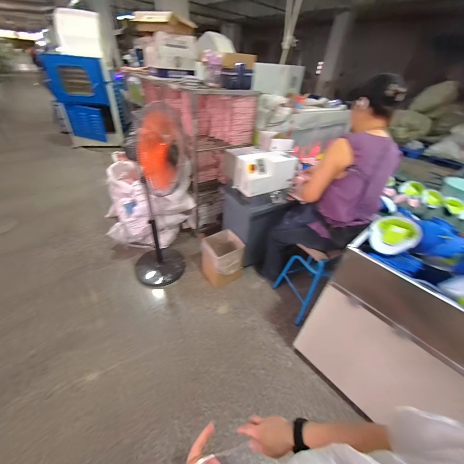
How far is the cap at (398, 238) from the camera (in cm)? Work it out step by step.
Opposite edges: (368, 236), (422, 236)
True size ≈ 23.2 cm
Size in pixels = 422 - 368 = 54 px
Focal length ≈ 210 px
Distance = focal length * true size / size in pixels = 210 * 23.2 / 54 = 90.2 cm
